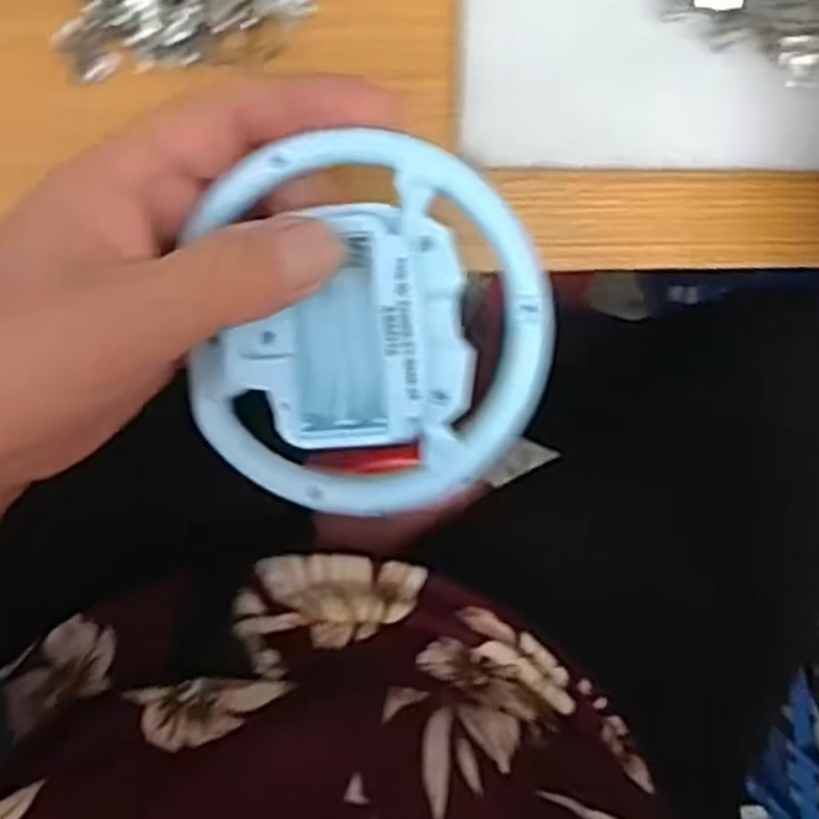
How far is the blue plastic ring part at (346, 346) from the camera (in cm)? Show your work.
Opposite edges: (368, 130), (368, 517)
True span ~ 10.5 cm
Apparent span = 517 - 130 = 387 px
Focal length ~ 940 px
Distance from the camera = focal length * true span / apparent span = 940 * 10.5 / 387 = 25.5 cm
